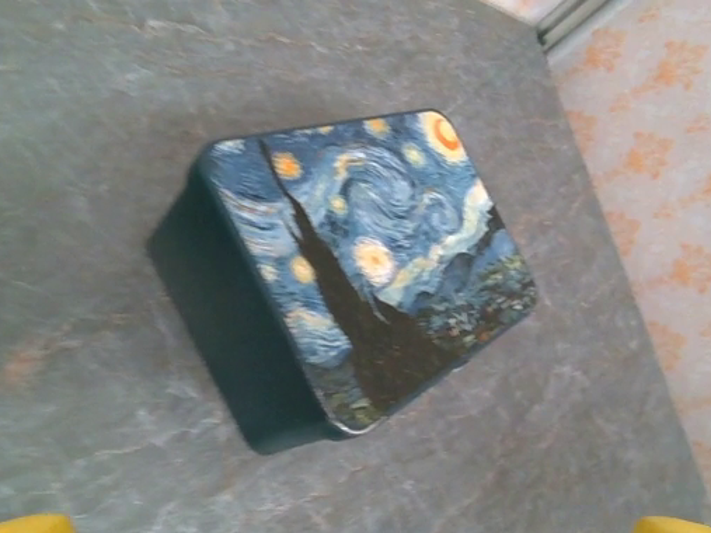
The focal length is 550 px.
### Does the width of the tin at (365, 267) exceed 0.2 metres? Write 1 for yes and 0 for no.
0

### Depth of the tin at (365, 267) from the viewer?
About 0.240 metres.

